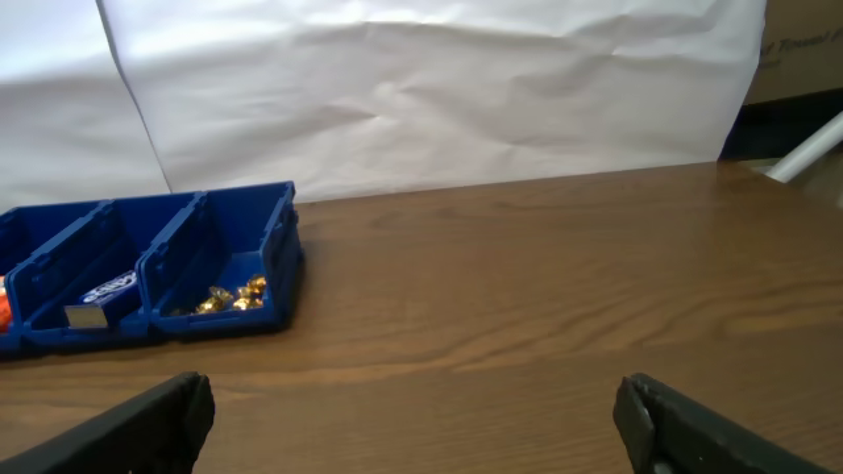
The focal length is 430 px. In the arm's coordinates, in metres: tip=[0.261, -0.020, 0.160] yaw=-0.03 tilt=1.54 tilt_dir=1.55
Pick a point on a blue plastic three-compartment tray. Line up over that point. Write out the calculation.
Blue plastic three-compartment tray: at (203, 238)
Spot straight below the gripper: below the picture
Offset right in the picture ≈ -0.235 m
Offset up in the picture ≈ 0.301 m
Picture right, in the arm's axes = (cos(yaw), sin(yaw)) = (cos(-0.03), sin(-0.03)) = (1.000, -0.030)
Picture up, in the arm's axes = (-sin(yaw), cos(yaw)) = (0.030, 1.000)
Move = offset right × picture right + offset up × picture up = -0.235 × (1.000, -0.030) + 0.301 × (0.030, 1.000) = (-0.226, 0.308) m
New position = tip + move = (0.261, -0.020) + (-0.226, 0.308) = (0.035, 0.288) m
Length of the move = √((-0.226)² + 0.308²) = 0.382 m
Lined up before moving (within 0.02 m)? 0.382 ≥ 0.02, so no
